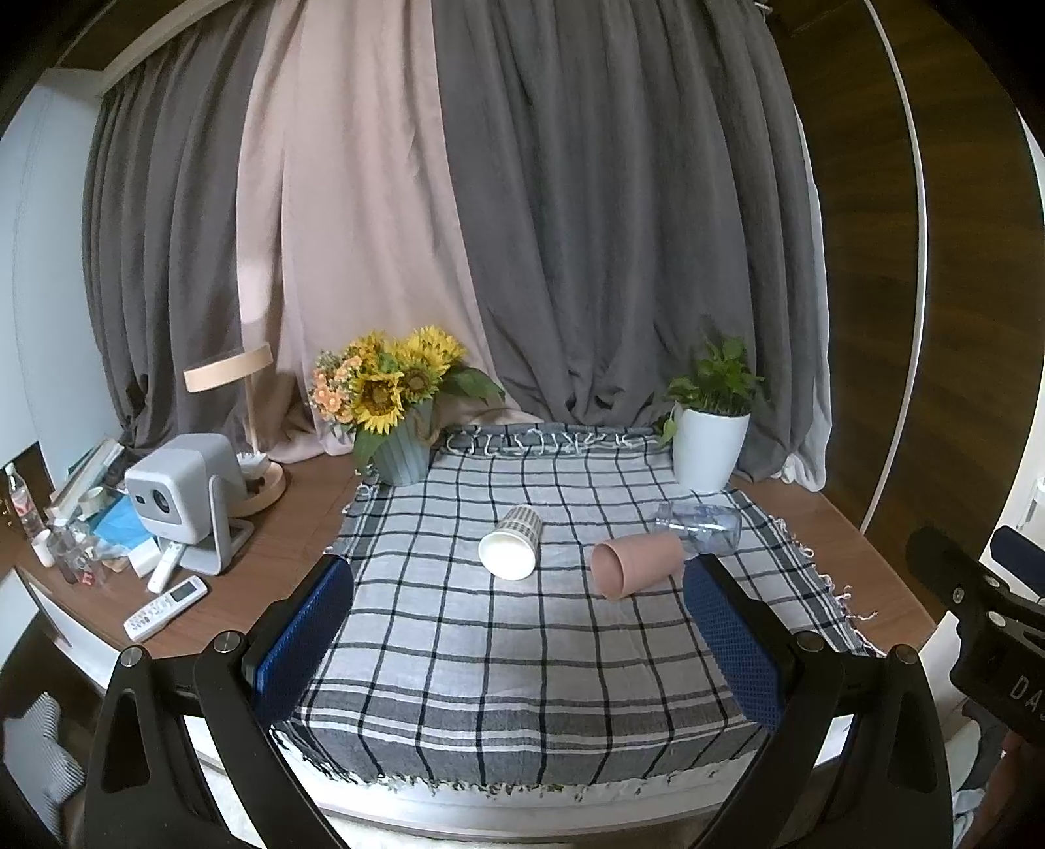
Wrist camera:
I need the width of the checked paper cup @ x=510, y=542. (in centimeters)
~9.6 cm

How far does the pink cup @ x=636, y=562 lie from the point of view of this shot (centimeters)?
~43.6 cm

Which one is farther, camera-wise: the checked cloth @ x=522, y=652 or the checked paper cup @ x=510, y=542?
The checked paper cup

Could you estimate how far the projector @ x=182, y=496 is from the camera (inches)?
~15.6 in

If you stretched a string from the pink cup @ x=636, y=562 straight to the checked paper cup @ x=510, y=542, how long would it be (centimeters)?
~15.4 cm

